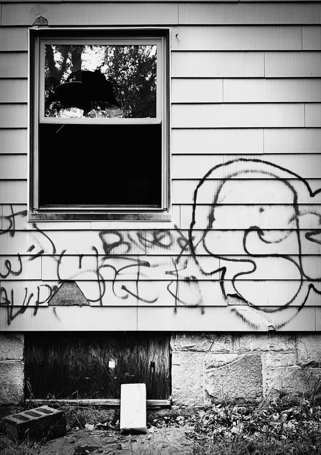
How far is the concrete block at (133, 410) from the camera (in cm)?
306.2
